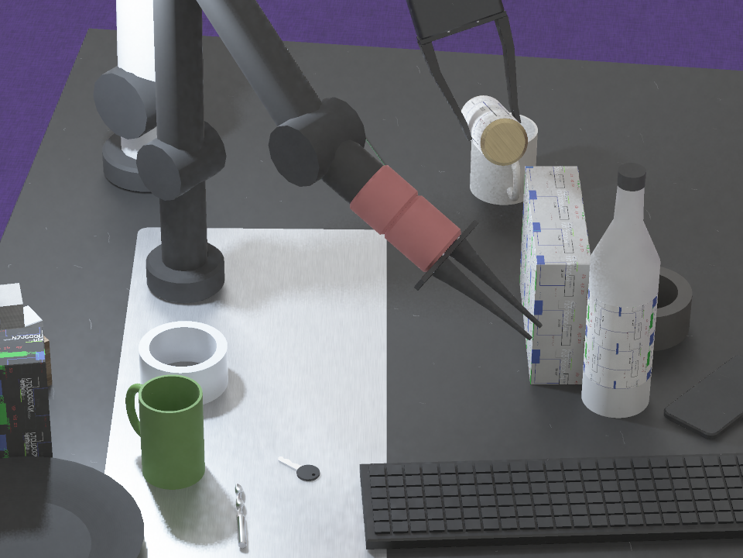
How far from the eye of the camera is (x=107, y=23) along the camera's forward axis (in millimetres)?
5267

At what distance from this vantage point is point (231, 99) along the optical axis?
3.580 meters

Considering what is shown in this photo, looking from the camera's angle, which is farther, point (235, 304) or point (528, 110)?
point (528, 110)

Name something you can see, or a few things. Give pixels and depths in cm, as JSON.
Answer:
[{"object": "box", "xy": [554, 273], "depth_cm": 297.8}, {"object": "bottle", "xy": [621, 306], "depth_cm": 292.9}]

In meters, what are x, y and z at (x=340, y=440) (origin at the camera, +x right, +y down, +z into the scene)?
(-0.034, 0.177, 2.975)

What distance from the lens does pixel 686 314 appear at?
311.9 cm

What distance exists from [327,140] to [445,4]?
0.769 feet

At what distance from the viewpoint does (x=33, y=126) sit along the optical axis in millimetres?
4946

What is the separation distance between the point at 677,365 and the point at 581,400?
0.133 meters

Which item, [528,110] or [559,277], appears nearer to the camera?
[559,277]

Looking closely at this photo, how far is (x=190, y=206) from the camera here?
3.134m

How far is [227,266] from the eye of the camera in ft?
10.674

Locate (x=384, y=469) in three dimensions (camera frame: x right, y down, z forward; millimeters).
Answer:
(14, 204, 2911)

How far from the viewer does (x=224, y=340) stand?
3.046 m

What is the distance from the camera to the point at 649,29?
5265 mm

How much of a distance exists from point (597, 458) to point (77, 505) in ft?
1.845

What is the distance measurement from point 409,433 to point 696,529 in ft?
1.143

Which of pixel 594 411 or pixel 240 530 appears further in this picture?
pixel 594 411
